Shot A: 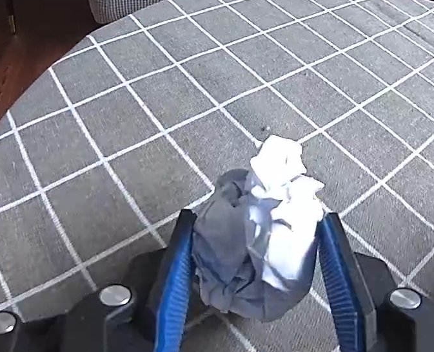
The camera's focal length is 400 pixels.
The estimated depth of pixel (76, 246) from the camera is fifteen centimetres.
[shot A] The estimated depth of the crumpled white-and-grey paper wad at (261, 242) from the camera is ten centimetres.
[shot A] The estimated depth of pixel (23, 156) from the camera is seventeen centimetres.
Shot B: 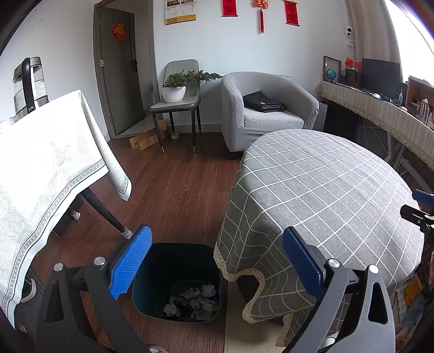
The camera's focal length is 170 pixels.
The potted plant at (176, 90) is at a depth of one hundred nineteen centimetres.
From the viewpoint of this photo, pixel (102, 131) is one hundred seventy-four centimetres away.
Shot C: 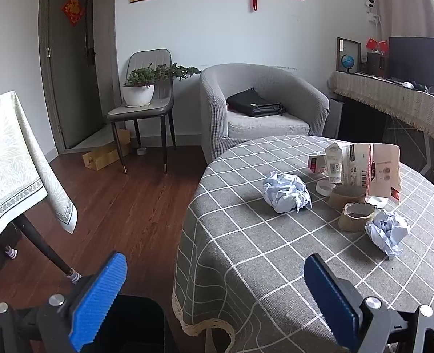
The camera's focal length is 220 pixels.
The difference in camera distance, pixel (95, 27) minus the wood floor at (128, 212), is ninety centimetres.
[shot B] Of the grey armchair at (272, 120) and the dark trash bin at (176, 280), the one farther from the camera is the grey armchair.
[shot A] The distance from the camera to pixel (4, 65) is ninety-six centimetres.
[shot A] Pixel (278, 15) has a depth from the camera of twenty-five centimetres.
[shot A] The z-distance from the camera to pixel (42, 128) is eighteen centimetres.
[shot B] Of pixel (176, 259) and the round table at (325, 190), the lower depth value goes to the round table at (325, 190).
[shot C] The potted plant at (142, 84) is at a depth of one hundred twenty-three centimetres.
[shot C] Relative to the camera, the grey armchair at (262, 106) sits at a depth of one hundred twenty-six centimetres.
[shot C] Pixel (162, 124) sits one hundred thirty-one centimetres from the camera.
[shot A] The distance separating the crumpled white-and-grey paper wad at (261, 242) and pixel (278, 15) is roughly twenty centimetres.
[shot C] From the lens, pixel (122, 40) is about one hundred forty-one centimetres away.
